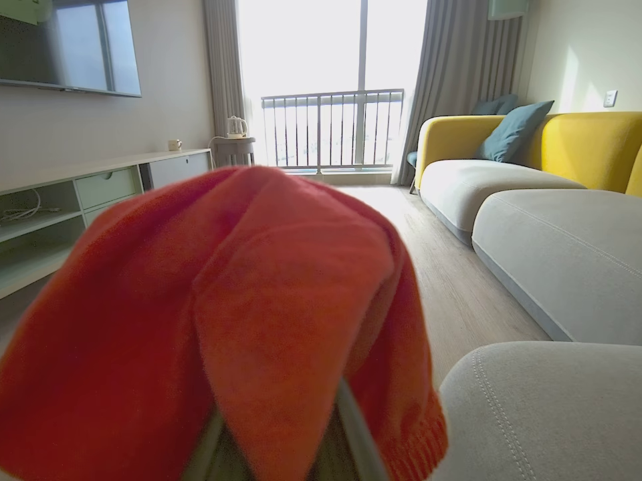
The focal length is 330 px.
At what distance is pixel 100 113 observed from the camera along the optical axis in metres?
1.87

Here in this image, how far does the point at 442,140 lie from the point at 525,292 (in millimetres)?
1832

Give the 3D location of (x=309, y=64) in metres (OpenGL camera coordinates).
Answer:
(-0.131, 1.928, -3.588)

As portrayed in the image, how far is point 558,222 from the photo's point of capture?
1060mm

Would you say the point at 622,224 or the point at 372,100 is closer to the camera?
the point at 622,224

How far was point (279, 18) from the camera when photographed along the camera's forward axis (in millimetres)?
3456

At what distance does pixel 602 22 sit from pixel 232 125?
292.4cm

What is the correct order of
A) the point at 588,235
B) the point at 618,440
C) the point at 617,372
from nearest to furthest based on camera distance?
the point at 618,440 → the point at 617,372 → the point at 588,235

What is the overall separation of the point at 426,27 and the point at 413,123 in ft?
2.82

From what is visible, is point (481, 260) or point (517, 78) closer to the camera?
point (481, 260)

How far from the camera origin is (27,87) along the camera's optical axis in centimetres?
139.5

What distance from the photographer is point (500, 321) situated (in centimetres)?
116.5

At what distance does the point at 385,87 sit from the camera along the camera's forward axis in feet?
11.93

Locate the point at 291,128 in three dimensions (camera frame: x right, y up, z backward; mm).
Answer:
(-349, 1300, -3801)

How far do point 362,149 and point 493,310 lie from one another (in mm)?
2934

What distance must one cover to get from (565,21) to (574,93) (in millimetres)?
588

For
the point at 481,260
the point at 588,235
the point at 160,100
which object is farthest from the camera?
the point at 160,100

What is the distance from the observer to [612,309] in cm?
76.6

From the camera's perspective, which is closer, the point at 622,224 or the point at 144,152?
the point at 622,224

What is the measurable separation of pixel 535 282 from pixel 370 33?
3316mm

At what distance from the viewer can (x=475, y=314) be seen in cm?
119.8

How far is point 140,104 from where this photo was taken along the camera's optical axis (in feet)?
7.45

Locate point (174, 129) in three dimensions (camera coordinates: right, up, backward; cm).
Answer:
(-127.0, 96.1, -271.5)
